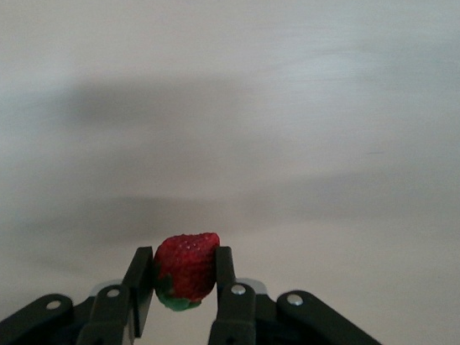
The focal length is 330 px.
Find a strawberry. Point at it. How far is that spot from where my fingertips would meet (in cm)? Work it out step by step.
Where the fingertips would meet: at (183, 263), depth: about 16.4 cm
Strawberry: at (185, 269), depth: about 14.1 cm
Forward = object depth - fingertip depth = 14.1 - 16.4 = -2.3 cm
Right of the fingertips: about 0.2 cm
Down from the fingertips: about -0.6 cm
Total distance = sqrt(forward^2 + right^2 + down^2) = sqrt((-2.3)^2 + 0.2^2 + (-0.6)^2) = 2.4 cm
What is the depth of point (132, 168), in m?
0.236
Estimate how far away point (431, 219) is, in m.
0.234
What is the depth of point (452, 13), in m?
0.208
